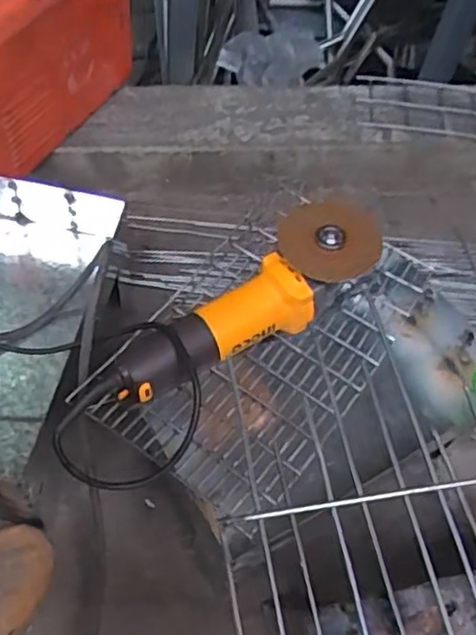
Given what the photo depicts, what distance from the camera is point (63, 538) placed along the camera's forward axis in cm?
68.5

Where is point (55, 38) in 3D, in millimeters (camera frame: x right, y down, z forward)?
(-219, -331, 760)

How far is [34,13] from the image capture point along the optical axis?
73.1 cm

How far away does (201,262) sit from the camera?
3.014 ft

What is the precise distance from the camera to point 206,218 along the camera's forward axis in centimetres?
99.2

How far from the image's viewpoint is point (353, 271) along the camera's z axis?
1.985 feet

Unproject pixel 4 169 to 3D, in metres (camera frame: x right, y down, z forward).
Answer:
(-0.301, -0.190, 0.804)

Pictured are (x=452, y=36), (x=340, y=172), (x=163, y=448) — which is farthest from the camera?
(x=452, y=36)

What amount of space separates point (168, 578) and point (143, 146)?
23.18 inches

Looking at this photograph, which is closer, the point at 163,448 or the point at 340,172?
the point at 163,448

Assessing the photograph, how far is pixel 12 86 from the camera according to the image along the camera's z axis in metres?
0.747

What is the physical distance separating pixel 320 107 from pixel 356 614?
83.5cm

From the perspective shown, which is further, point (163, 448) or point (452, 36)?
point (452, 36)

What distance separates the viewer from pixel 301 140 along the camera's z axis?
0.941 metres

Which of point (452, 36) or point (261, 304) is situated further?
point (452, 36)

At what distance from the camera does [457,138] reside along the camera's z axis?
0.990 metres

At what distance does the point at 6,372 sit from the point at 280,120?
0.548m

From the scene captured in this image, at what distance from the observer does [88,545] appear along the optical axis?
686mm

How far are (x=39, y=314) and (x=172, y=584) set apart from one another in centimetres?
34.6

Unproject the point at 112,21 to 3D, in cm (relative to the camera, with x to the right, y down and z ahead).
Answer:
(-16.5, -38.5, 83.8)

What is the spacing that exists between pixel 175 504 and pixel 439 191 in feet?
2.164

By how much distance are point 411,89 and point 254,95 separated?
0.255 meters

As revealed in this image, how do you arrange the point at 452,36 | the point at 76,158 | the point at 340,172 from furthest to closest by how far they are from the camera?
the point at 452,36, the point at 340,172, the point at 76,158
